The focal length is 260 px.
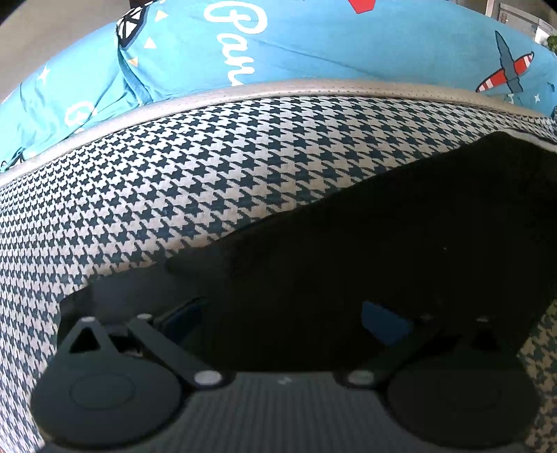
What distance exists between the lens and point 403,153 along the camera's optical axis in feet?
0.72

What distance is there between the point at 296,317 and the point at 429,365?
103mm

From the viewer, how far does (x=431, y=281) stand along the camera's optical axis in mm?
163

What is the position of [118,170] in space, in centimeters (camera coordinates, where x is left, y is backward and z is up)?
(18.2, -23.5, 7.6)

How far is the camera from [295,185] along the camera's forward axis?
206 mm

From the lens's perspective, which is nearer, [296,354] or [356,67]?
[296,354]

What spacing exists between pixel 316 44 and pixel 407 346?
332mm

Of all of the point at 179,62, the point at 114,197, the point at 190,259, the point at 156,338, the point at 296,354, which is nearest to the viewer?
the point at 156,338

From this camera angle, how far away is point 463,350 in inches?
2.49

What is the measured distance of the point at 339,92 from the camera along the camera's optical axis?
27.5 cm

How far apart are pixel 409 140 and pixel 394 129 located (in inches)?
0.81

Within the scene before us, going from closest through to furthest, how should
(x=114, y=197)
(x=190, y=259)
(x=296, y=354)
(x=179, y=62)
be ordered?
(x=296, y=354) → (x=190, y=259) → (x=114, y=197) → (x=179, y=62)

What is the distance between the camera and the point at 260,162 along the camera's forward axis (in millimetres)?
221

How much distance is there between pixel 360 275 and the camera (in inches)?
6.60

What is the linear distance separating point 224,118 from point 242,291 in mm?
195

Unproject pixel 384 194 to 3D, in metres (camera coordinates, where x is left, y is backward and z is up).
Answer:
(-0.080, -0.195, 0.036)

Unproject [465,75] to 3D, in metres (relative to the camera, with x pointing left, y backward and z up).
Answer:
(-0.280, -0.265, 0.254)

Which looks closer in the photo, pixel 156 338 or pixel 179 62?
pixel 156 338

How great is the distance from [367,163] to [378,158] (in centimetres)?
1.3

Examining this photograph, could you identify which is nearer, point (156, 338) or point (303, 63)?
point (156, 338)

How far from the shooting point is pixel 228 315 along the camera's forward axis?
158 mm

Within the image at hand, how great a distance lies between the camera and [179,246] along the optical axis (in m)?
0.19

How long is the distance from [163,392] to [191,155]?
0.743 feet
